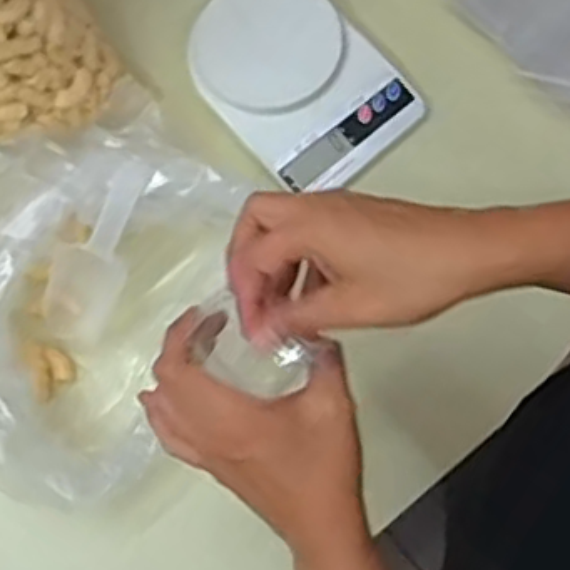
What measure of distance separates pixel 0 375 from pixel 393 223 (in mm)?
330

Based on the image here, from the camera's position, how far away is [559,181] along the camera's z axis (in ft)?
2.424

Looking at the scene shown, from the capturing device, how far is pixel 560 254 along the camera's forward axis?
0.434 m

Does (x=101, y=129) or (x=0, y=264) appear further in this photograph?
(x=101, y=129)

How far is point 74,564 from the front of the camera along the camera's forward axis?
71.4cm

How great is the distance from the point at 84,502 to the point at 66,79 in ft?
1.012

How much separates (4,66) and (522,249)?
0.412 m

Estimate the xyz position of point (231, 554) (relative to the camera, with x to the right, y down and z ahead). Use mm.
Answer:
(-39, 195, 704)

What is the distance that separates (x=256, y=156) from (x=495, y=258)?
0.345 m

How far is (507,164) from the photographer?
744mm

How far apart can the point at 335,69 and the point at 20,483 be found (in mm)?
383

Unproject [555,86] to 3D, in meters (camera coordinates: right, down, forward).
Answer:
(0.209, -0.154, 0.726)

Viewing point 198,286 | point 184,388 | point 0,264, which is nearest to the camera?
point 184,388

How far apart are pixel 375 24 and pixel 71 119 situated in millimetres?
258

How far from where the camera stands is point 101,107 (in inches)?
29.24

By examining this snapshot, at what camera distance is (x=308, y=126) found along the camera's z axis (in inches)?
29.24

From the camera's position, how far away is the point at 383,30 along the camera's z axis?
0.775 m

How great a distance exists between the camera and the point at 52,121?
72.3 centimetres

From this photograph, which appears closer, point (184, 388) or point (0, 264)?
point (184, 388)

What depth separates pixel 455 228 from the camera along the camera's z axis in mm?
448

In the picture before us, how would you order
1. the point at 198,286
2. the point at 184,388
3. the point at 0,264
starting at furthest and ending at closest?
the point at 198,286, the point at 0,264, the point at 184,388

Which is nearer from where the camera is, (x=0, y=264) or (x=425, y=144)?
(x=0, y=264)

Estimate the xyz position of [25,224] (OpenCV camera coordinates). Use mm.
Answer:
(-179, -42, 666)
